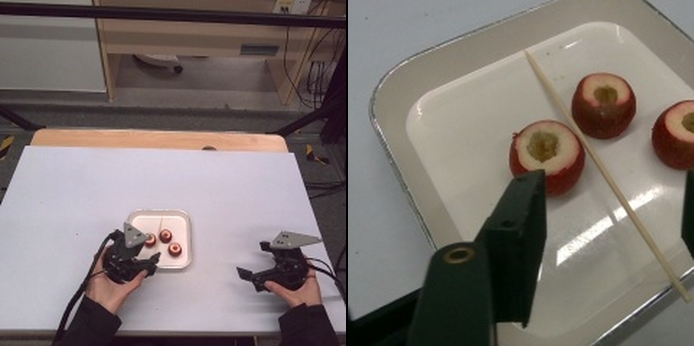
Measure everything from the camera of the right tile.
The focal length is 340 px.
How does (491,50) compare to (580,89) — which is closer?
(580,89)

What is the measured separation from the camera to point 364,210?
158 mm

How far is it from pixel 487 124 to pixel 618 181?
0.068m

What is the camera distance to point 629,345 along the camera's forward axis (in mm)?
117

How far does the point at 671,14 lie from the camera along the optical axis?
0.199 meters

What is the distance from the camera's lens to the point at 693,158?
13.2 cm

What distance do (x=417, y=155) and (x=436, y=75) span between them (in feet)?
0.143

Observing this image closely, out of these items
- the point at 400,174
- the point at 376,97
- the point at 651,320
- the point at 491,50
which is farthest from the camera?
the point at 491,50

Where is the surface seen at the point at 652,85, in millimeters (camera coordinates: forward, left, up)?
(170, -69, 46)

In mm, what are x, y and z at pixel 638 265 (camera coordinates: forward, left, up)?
(128, -46, -37)

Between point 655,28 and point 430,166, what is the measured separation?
0.136 metres

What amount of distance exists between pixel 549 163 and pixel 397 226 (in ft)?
0.230

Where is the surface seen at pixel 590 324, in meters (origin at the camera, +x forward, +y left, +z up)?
(0.118, -0.025, -0.054)

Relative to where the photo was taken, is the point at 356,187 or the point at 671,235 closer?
the point at 671,235

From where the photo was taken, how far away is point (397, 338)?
6.6 centimetres

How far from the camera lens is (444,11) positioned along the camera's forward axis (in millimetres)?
218

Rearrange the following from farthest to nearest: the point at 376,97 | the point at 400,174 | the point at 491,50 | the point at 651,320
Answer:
the point at 491,50, the point at 376,97, the point at 400,174, the point at 651,320

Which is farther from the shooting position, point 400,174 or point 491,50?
point 491,50

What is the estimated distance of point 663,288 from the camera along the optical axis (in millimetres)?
107

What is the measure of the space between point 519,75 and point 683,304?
0.441 feet

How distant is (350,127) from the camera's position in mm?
182

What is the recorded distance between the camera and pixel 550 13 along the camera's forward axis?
186mm

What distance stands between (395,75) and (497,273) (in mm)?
131
